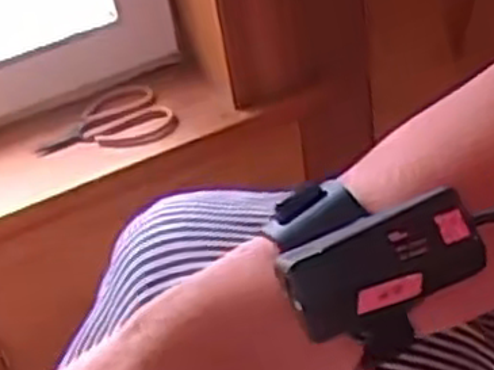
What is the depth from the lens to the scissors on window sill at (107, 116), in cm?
84.4
